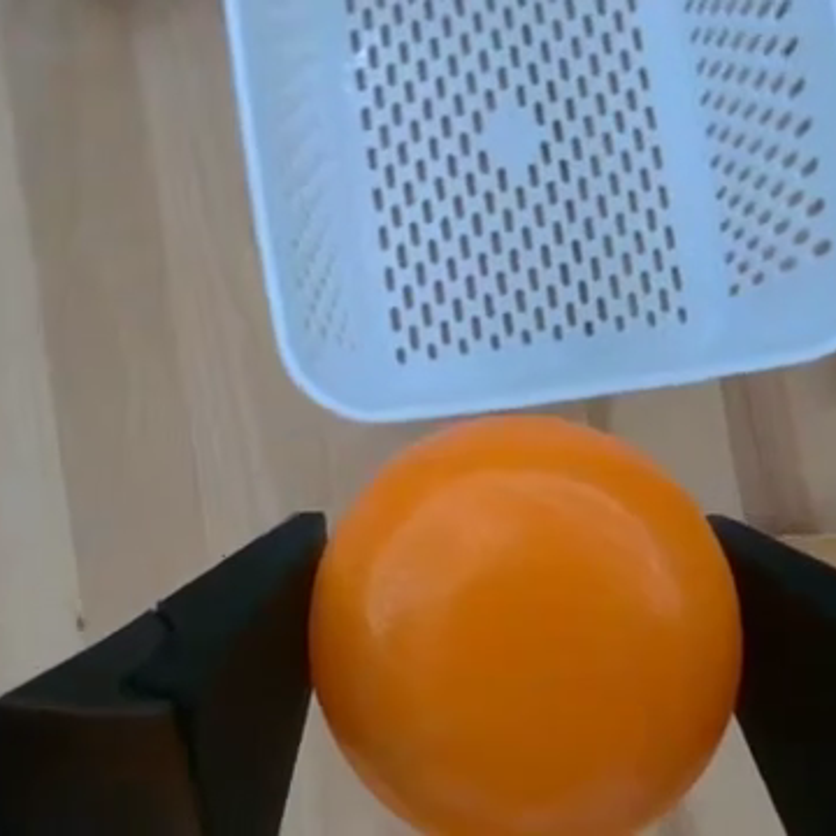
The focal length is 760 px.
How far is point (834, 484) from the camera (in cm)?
25.8
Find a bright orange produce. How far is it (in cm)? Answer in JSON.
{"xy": [528, 630], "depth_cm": 7.3}
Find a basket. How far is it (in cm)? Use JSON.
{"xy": [565, 175], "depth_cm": 25.9}
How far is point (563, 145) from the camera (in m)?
0.257
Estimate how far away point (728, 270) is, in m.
0.250
